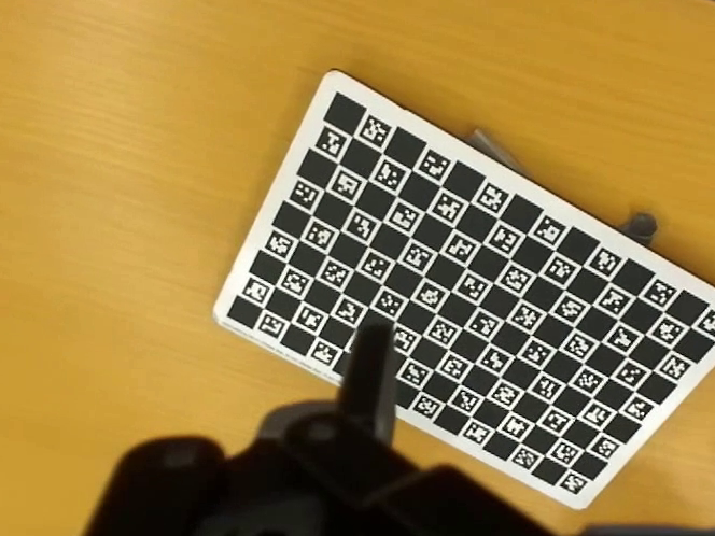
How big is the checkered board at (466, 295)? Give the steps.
Actual span ≈ 30.2 cm
Endpoints: (269, 192), (676, 406)
Apparent span = sqrt((676 - 269)^2 + (406 - 192)^2) = 460 px
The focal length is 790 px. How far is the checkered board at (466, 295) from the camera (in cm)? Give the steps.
Distance = focal length * actual span / apparent span = 790 * 30.2 / 460 = 51.9 cm
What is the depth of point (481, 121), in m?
0.478
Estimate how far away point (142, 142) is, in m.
0.502
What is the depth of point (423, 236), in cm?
49.5
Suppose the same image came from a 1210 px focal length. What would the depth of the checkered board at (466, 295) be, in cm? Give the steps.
Distance = focal length * actual span / apparent span = 1210 * 30.2 / 460 = 79.4 cm
